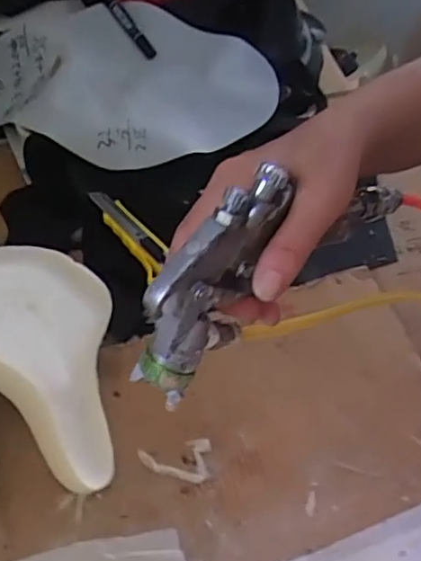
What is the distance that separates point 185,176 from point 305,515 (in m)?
0.414

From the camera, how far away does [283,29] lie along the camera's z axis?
3.328ft

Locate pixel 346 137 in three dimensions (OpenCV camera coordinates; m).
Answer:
(0.074, -0.078, 0.331)

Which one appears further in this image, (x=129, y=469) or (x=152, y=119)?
(x=152, y=119)

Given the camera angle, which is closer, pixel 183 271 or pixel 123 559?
pixel 183 271

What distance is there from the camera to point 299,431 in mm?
607

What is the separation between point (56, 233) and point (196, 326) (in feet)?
1.496

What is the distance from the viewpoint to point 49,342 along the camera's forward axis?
596 millimetres

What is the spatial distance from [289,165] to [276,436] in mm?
357

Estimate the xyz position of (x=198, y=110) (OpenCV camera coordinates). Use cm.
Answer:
(-1.6, -22.2, 79.2)

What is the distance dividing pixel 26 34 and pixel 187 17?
22.9 cm

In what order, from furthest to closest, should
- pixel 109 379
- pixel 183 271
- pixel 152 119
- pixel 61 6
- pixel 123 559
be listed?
pixel 61 6 > pixel 152 119 > pixel 109 379 > pixel 123 559 > pixel 183 271

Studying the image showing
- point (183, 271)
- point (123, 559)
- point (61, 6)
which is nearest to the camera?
point (183, 271)

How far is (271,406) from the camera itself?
0.616 meters

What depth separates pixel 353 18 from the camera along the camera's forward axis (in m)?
1.423

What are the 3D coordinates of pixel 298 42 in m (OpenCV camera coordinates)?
(0.127, -0.346, 0.881)

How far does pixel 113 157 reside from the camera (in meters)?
0.737

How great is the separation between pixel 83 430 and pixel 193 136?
1.271ft

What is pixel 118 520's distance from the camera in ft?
1.882

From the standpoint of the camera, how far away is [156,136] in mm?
759

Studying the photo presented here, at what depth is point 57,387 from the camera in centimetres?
57.9

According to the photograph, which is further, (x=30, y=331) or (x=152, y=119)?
(x=152, y=119)

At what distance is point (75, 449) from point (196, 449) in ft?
0.382
